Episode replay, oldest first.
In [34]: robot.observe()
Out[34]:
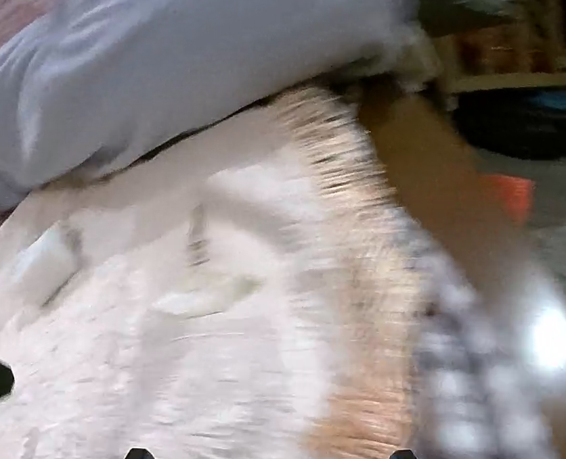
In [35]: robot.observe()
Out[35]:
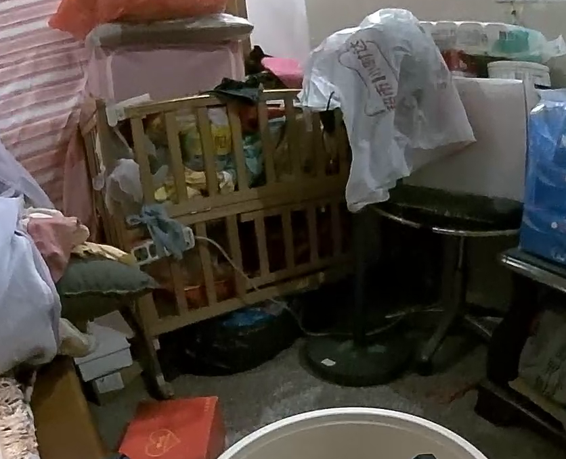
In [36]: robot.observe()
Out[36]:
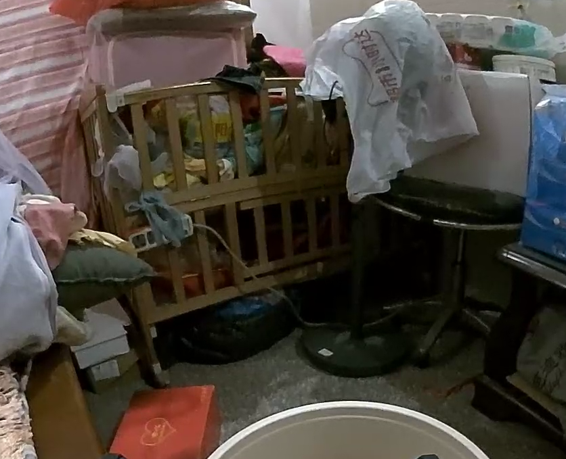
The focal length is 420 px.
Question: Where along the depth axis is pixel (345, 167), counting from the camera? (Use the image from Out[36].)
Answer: Somewhere near 133.6 centimetres.

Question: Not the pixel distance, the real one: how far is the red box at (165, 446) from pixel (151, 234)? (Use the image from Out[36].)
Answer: 52.3 centimetres

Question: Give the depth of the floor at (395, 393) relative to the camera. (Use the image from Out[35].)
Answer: Somewhere near 107.1 centimetres.

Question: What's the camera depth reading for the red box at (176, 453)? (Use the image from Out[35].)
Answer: The camera is 75.9 centimetres from the red box at (176, 453).

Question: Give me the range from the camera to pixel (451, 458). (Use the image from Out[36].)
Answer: Roughly 31.0 centimetres.

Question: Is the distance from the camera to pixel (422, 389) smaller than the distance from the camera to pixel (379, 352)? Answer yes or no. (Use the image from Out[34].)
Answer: yes

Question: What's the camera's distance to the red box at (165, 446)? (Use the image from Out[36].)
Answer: Around 75.3 centimetres.

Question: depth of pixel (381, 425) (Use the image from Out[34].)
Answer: Roughly 13.0 centimetres.

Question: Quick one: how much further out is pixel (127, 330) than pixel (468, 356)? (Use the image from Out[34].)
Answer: 10.9 centimetres, approximately.

